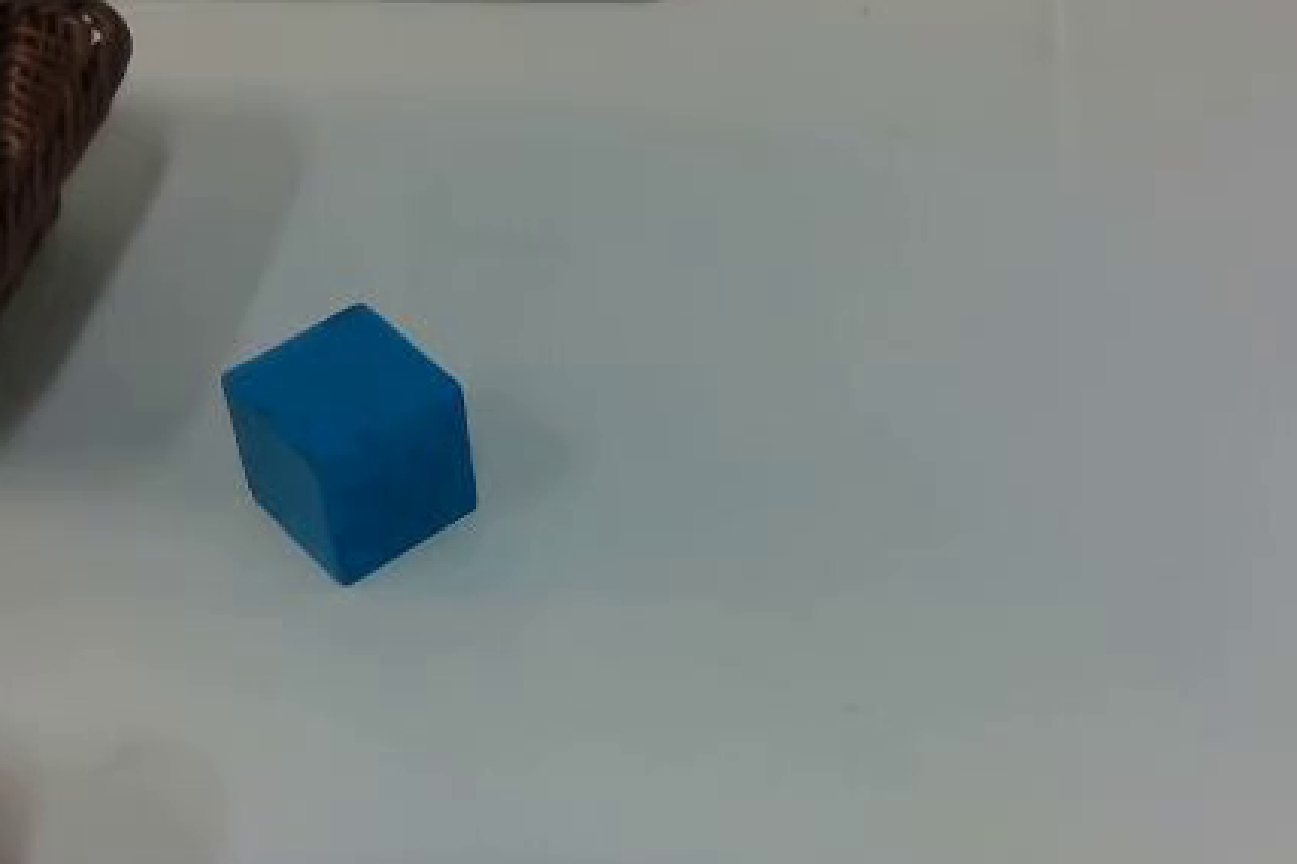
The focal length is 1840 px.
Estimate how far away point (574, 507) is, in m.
0.543
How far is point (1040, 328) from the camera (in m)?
0.581
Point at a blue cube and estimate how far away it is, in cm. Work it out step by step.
Location: (350, 444)
Edges: (300, 331), (412, 546)
Apparent span = sqrt((412 - 300)**2 + (546 - 331)**2) = 242 px
True span ~ 6.8 cm
Depth = focal length * true span / apparent span = 1840 * 6.8 / 242 = 51.7 cm
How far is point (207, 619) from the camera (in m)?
0.522
